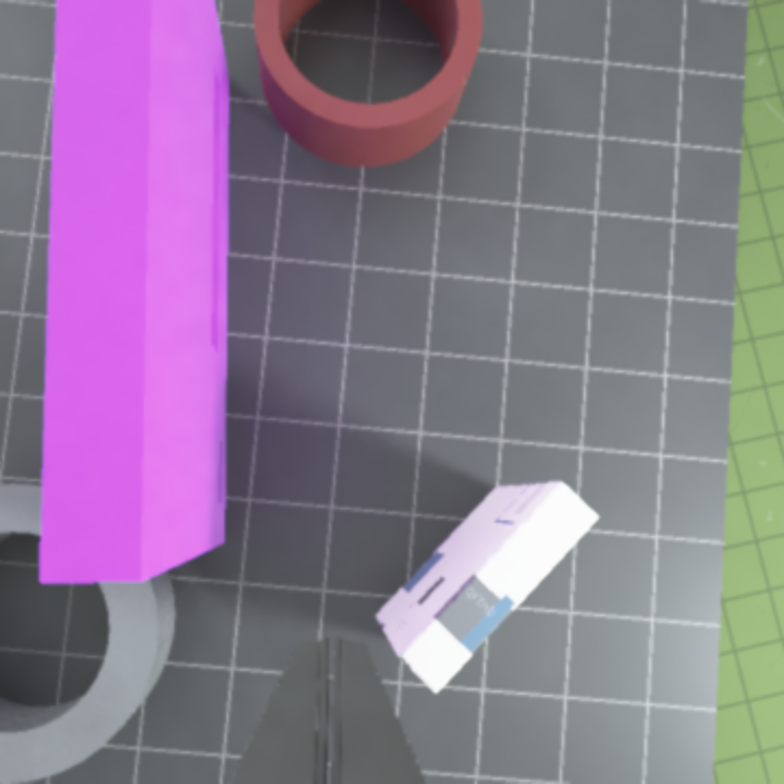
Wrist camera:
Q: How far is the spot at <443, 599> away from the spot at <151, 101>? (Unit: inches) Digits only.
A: 7
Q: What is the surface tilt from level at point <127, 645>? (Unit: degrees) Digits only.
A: 0
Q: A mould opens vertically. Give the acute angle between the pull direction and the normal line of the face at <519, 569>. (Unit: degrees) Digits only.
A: 0
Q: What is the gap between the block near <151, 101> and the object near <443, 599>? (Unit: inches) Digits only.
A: 3
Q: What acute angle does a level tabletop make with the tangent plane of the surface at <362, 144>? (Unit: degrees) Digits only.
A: 90
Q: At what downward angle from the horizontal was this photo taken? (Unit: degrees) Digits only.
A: 82
